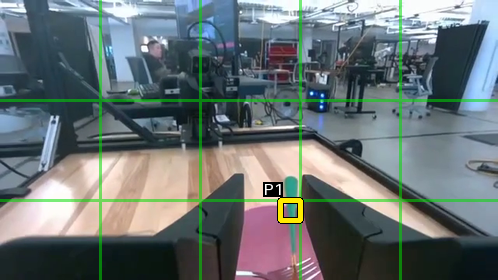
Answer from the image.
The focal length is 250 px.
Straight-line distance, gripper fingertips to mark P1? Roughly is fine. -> Approx. 20 cm
